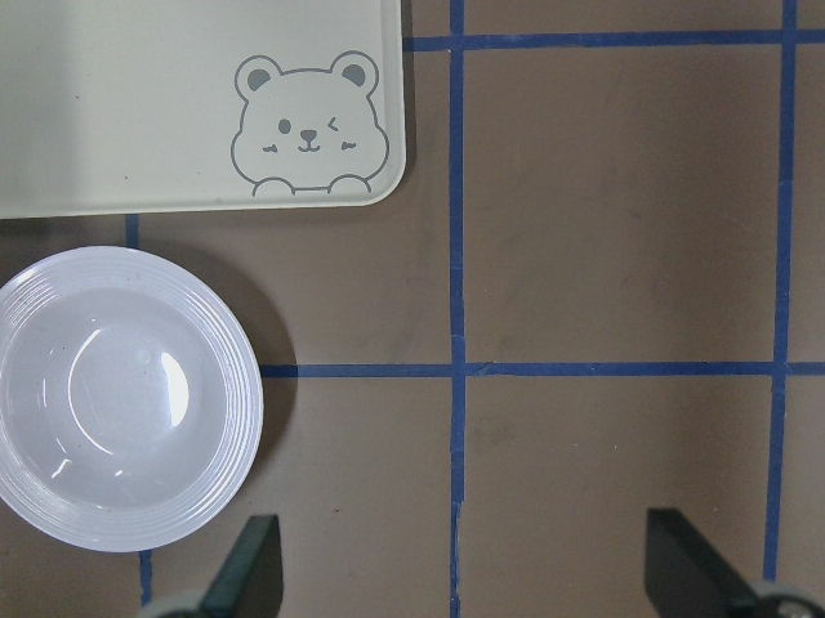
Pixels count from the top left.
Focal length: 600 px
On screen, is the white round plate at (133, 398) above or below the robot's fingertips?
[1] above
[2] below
1
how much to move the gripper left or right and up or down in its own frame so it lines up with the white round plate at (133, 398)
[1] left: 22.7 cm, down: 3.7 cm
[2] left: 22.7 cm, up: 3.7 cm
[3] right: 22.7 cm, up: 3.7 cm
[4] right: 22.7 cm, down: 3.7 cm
1
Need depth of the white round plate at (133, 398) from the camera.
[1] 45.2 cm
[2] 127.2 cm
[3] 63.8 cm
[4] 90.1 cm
1
